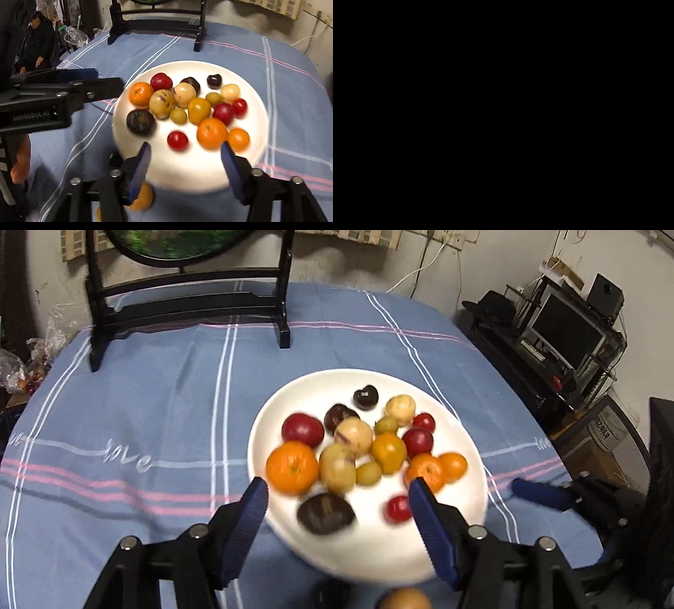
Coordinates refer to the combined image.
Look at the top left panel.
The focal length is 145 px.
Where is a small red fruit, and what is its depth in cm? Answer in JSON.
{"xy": [178, 140], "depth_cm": 19.1}
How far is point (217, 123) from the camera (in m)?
0.197
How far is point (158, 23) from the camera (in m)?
0.444
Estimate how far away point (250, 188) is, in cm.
6.6
